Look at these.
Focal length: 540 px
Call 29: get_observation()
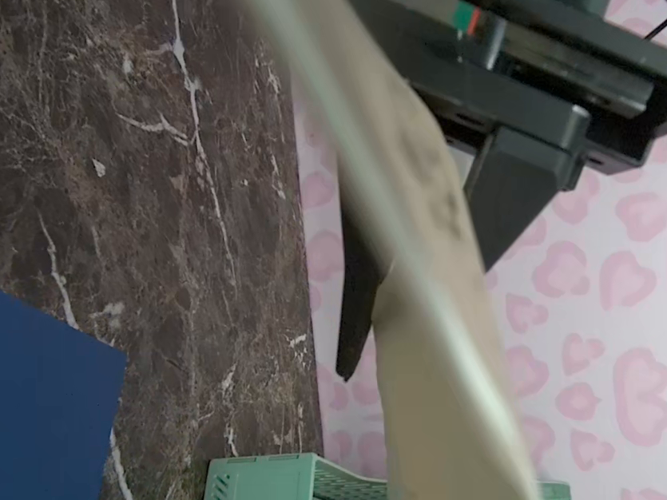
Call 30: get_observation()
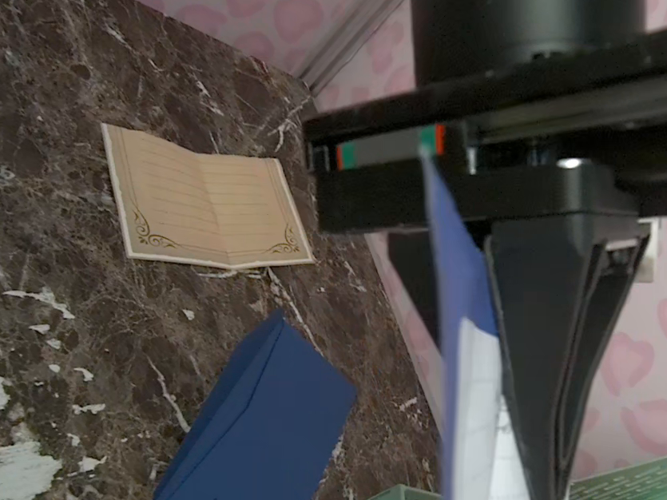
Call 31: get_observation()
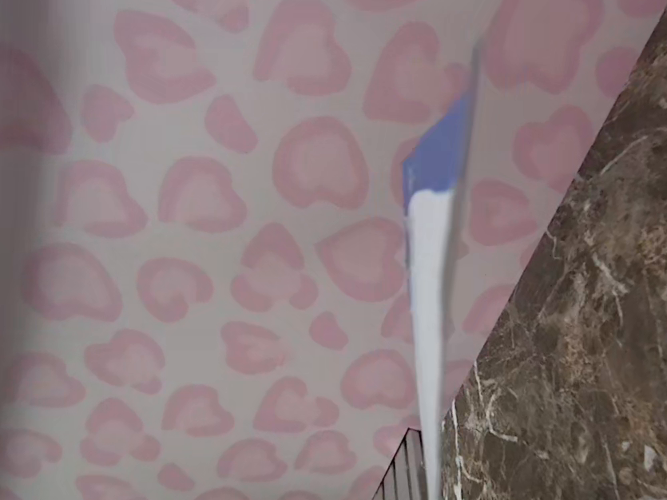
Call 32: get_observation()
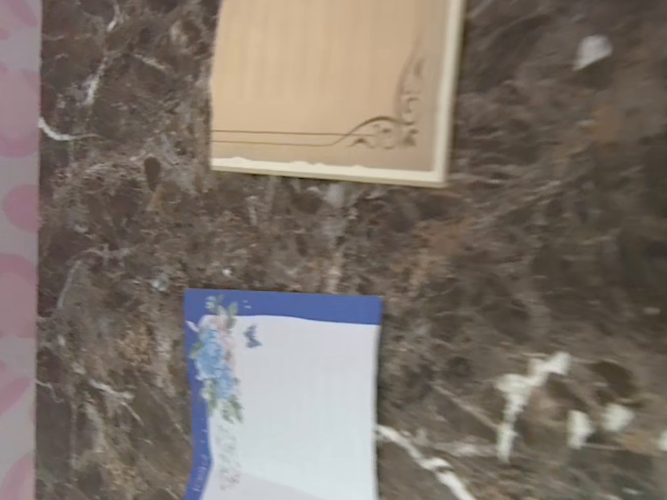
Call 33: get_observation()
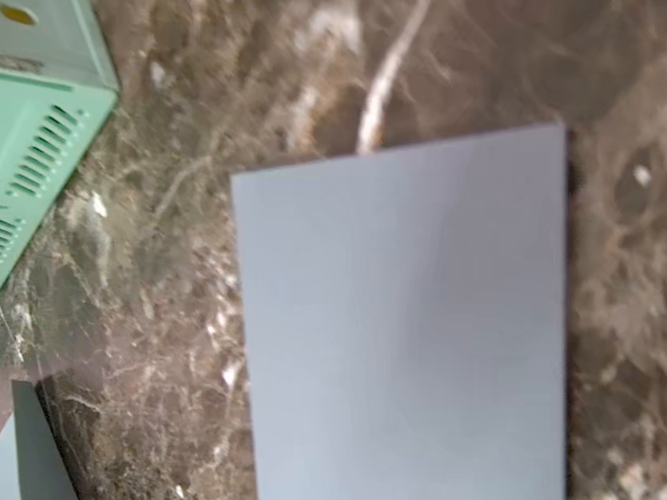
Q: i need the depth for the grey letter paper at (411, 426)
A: Approximately 0.145 m.
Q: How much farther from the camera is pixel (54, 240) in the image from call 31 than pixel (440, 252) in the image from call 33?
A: 0.330 m.
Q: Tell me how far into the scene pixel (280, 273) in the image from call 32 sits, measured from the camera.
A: Approximately 0.257 m.
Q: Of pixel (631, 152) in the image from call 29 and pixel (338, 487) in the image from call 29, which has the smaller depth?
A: Pixel (631, 152) in the image from call 29.
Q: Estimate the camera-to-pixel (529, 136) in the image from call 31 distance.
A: Approximately 0.403 m.
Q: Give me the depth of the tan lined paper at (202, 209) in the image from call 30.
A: Approximately 0.578 m.
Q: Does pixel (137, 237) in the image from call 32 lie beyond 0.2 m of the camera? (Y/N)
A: Y.
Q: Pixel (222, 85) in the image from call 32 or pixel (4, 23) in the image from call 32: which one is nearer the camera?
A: Pixel (222, 85) in the image from call 32.
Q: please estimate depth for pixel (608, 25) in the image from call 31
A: Approximately 0.370 m.
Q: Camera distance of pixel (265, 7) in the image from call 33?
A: Approximately 0.180 m.
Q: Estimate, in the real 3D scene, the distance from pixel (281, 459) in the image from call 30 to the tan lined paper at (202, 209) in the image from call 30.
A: Approximately 0.244 m.
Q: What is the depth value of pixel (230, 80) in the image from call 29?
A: Approximately 0.557 m.
